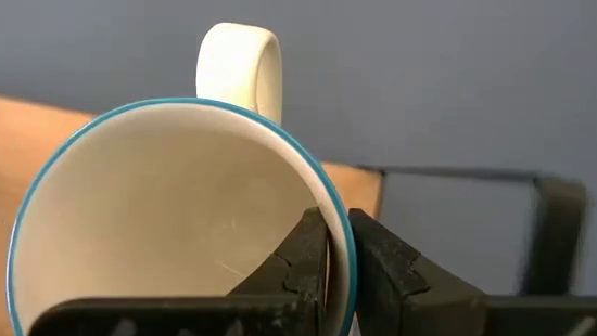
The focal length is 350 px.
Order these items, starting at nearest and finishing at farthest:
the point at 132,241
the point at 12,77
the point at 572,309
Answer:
the point at 572,309 → the point at 132,241 → the point at 12,77

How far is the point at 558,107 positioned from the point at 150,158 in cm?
28.4

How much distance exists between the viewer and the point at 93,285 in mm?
106

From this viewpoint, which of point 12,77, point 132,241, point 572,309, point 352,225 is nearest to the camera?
point 572,309

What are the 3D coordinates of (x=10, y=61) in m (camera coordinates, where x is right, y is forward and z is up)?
(-0.204, 0.249, 0.076)

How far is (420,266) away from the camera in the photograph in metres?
0.068

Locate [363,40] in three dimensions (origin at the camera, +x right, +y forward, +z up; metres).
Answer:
(0.047, 0.252, 0.092)

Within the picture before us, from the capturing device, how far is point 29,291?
0.093m

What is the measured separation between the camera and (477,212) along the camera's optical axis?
257mm

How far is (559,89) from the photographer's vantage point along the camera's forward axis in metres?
0.255

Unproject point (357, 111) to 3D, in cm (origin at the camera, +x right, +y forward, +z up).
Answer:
(4.3, 25.3, 4.1)

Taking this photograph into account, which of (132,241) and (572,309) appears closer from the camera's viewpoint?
(572,309)

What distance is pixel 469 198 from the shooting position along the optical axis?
25.6cm

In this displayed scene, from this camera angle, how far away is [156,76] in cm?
25.1

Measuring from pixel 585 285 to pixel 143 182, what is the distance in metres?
0.318

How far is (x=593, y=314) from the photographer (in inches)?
1.38

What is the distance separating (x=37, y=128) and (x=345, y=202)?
7.21 inches

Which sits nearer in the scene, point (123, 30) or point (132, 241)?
point (132, 241)

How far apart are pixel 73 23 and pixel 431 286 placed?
291 mm

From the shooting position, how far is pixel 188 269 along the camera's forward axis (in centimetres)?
12.5

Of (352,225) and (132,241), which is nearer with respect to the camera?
(352,225)

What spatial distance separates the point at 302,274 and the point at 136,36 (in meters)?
0.246

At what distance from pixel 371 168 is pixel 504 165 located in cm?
9.9
